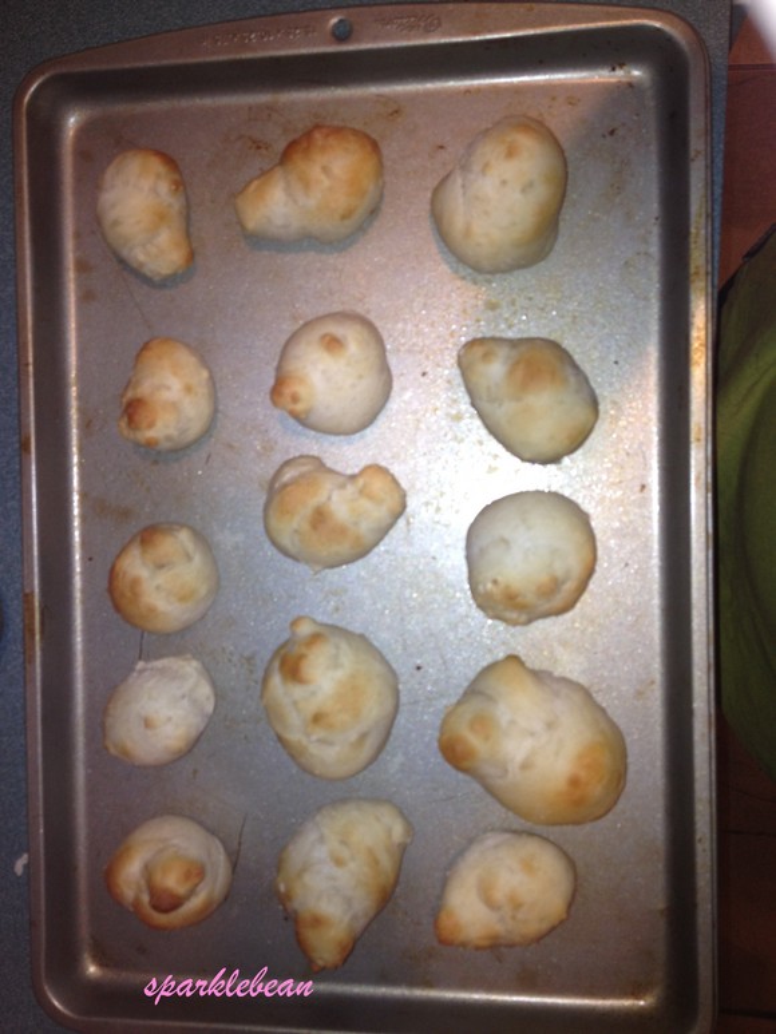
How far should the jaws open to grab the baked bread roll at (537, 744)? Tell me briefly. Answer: Close to 6.3 cm.
